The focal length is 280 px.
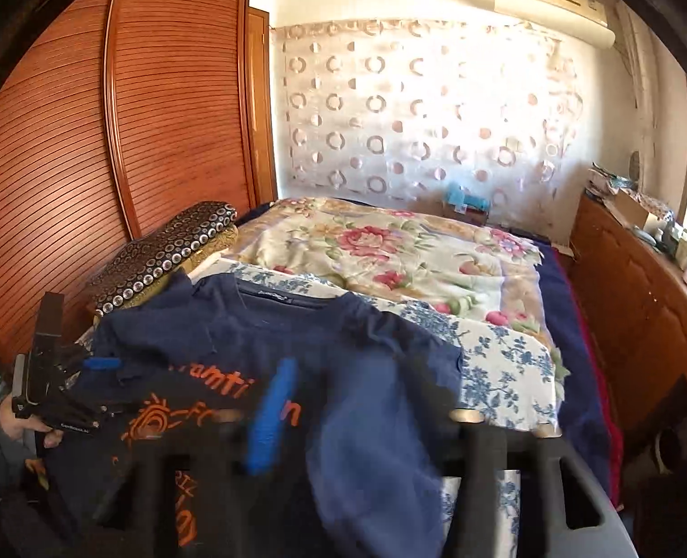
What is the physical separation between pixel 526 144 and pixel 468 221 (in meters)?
0.718

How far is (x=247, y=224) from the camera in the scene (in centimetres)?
122.4

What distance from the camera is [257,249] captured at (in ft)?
3.411

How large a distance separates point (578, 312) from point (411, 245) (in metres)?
0.708

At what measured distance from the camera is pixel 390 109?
1.692 m

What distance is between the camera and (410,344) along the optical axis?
0.291 m

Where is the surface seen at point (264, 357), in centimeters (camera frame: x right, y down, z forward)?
(-8.6, 8.3, 28.6)

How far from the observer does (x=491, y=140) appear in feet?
5.036

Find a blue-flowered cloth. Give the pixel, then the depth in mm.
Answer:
(498, 368), 262 mm

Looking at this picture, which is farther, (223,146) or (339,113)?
(339,113)

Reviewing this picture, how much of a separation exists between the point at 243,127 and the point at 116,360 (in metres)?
1.246

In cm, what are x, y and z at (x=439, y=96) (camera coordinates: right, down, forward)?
(63.3, -123.4, 152.2)

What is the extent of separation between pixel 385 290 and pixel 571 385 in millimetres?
612

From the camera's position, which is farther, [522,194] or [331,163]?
[331,163]

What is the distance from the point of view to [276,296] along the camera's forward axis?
379 mm

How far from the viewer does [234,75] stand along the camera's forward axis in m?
0.986

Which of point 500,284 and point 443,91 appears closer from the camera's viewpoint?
point 500,284

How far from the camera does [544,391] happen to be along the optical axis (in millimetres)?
228
